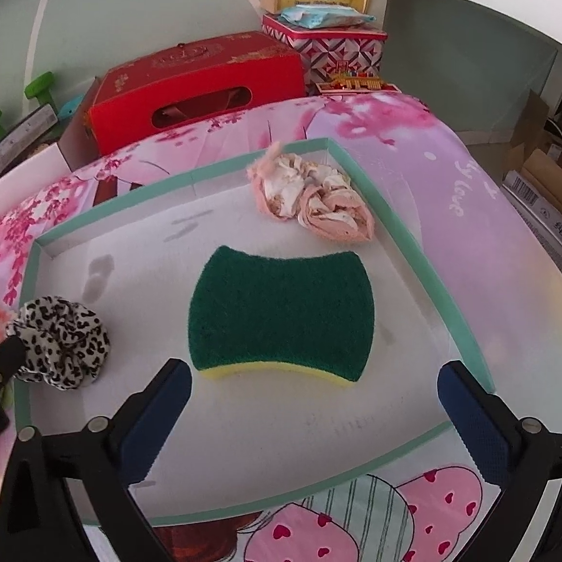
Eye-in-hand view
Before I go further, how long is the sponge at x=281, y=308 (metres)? ~0.099 metres.
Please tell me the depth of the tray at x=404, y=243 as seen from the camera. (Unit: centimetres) ~19.0 centimetres.
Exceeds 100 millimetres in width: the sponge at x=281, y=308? No.
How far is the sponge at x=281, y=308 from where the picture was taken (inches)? ~6.0 inches.
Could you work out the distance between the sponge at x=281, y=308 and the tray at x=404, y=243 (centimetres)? ~9.3 centimetres.
